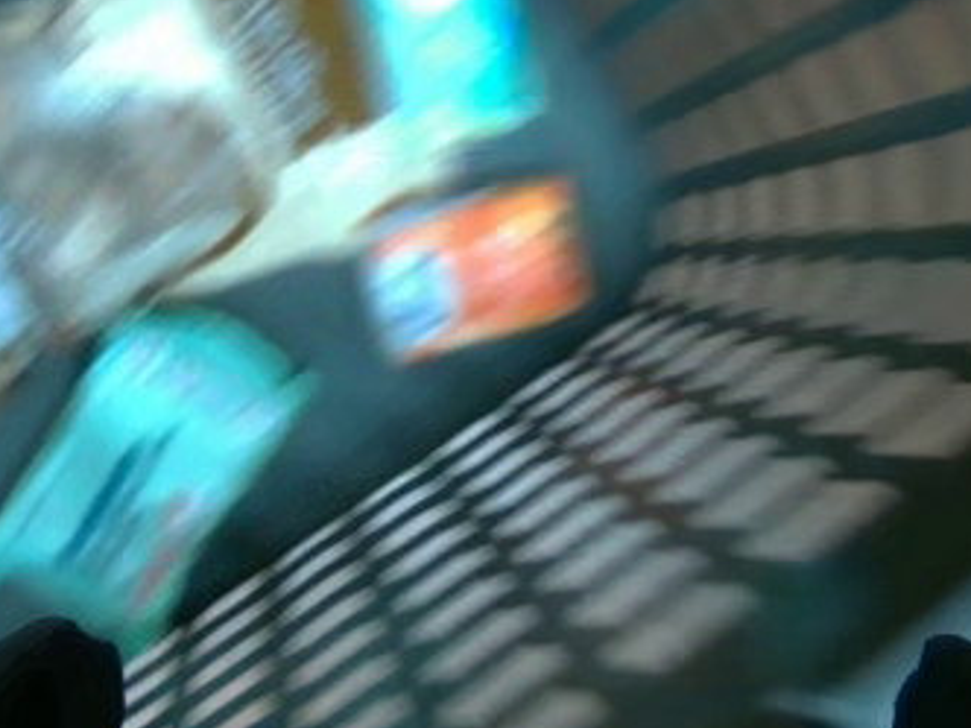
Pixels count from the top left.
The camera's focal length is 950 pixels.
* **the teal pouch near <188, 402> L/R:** left
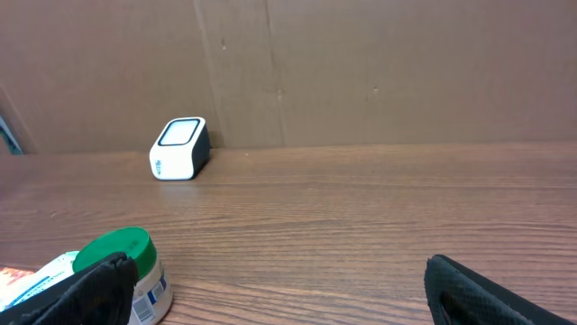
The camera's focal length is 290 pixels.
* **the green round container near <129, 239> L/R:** left
